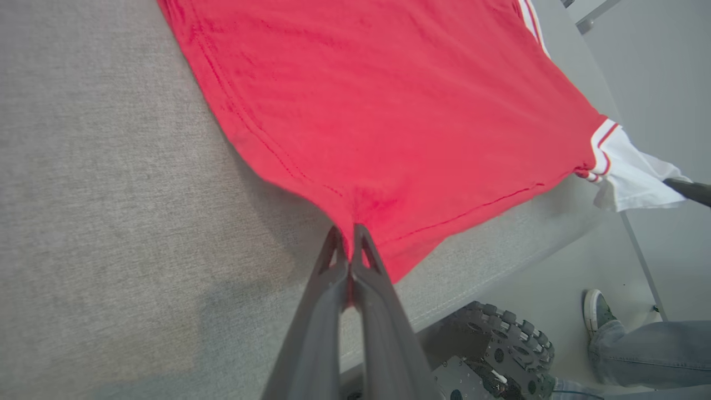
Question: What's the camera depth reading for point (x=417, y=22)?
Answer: Seen from the camera, point (x=417, y=22) lies at a depth of 240 mm.

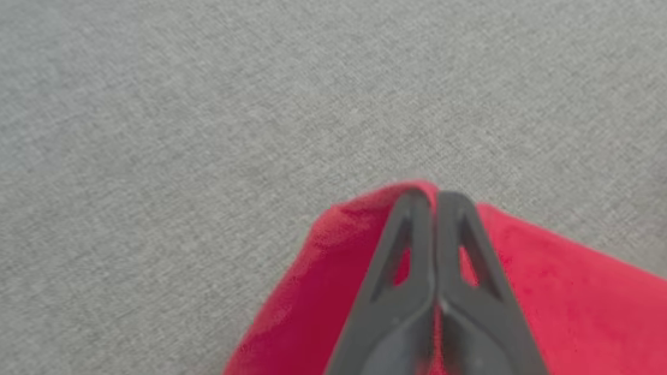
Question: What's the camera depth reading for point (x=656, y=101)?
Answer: Seen from the camera, point (x=656, y=101) lies at a depth of 225 mm.

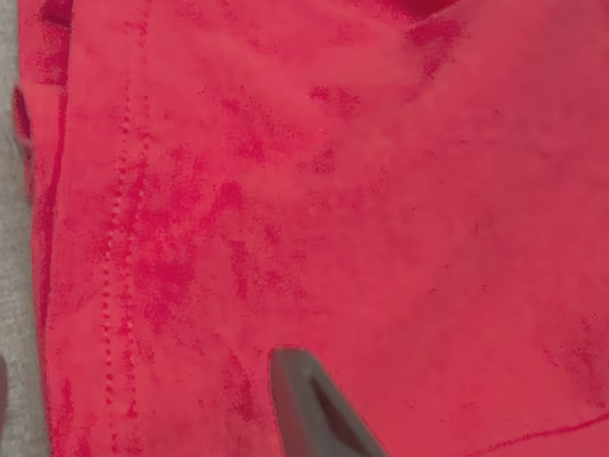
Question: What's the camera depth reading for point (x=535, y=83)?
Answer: Seen from the camera, point (x=535, y=83) lies at a depth of 166 mm.

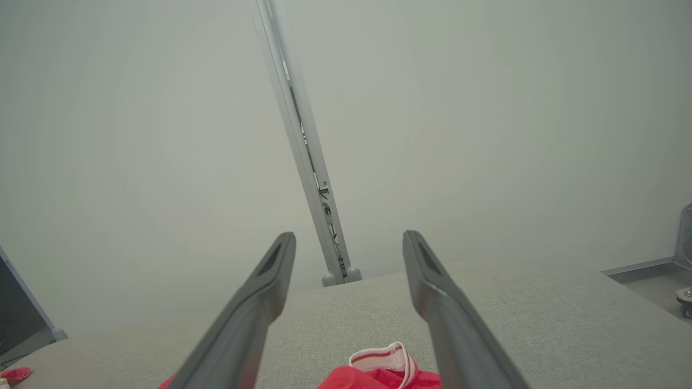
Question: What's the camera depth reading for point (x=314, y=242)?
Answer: Seen from the camera, point (x=314, y=242) lies at a depth of 735 mm.

